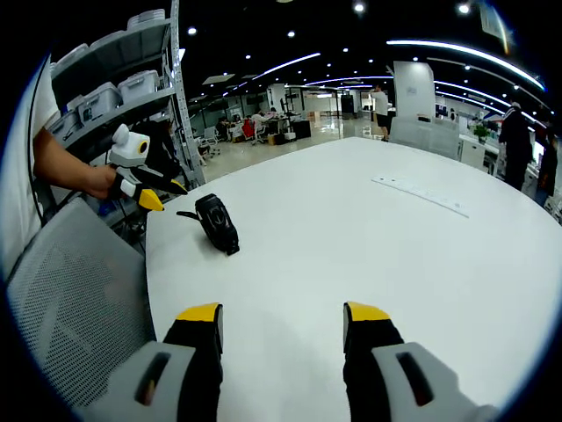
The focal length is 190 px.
what depth is the point at (395, 221) at
In millimetres, please. Digits only. 309
the camera and the point at (172, 117) less than 2000 mm apart? (Y/N) Y
Please compute the straight-line distance between the point at (357, 82) and the point at (442, 208). In millimetres, please. Digits only. 7058
The point at (223, 260) is how far from the camera, in millimetres? Digits only. 289
What's the depth of the point at (357, 82) in this frame, in millimetres? Digits only. 4971
how much further is the point at (367, 133) than the point at (442, 208) from the cam
In millimetres, please. Digits only. 4085
Distance of the point at (168, 90) from the lens, in millimetres? Digits only. 696
